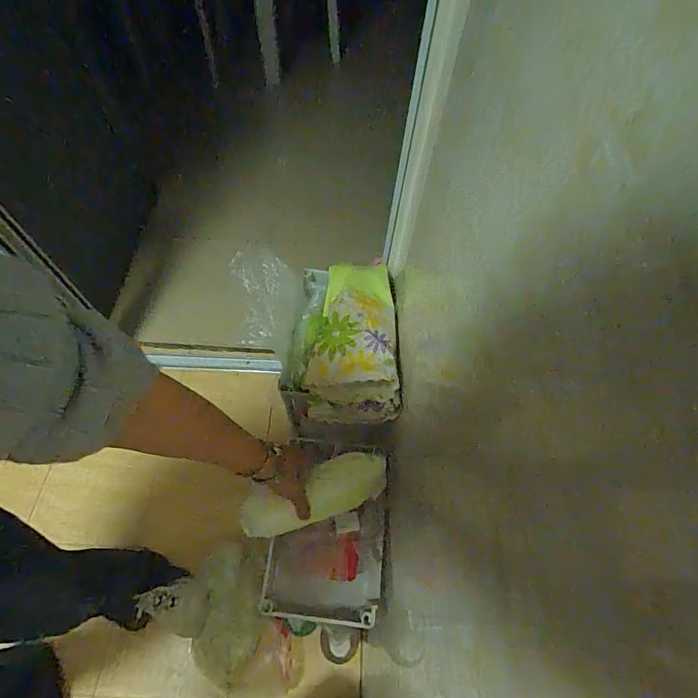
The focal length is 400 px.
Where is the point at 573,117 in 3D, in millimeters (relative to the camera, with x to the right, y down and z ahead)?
(283, -291, 498)

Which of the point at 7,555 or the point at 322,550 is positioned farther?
the point at 7,555

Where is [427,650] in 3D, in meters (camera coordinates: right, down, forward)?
(0.179, 0.683, 0.897)

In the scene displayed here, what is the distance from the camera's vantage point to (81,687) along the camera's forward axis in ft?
2.943

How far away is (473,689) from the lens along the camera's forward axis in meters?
0.839

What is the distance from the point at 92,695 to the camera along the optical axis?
0.894 m

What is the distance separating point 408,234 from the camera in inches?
30.92

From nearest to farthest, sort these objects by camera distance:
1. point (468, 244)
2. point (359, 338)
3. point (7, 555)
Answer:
point (359, 338) < point (468, 244) < point (7, 555)

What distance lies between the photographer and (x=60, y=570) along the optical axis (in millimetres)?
884

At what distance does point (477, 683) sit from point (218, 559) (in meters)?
0.637

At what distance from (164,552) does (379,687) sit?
0.585 meters

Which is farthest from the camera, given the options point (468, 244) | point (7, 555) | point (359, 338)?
point (7, 555)

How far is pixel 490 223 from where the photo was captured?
68.5cm

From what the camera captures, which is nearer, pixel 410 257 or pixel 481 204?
pixel 481 204

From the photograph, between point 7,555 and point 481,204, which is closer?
point 481,204

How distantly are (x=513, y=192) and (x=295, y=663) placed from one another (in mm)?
1085

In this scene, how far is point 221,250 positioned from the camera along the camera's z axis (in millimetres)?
676

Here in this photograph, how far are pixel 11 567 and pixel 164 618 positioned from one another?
34.0 cm

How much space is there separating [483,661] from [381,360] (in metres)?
0.739

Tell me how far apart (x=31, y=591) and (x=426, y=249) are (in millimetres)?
1093

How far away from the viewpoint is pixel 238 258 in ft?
2.238

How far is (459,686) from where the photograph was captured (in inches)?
33.23

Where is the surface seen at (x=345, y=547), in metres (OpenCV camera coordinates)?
(-0.005, 0.323, 0.645)
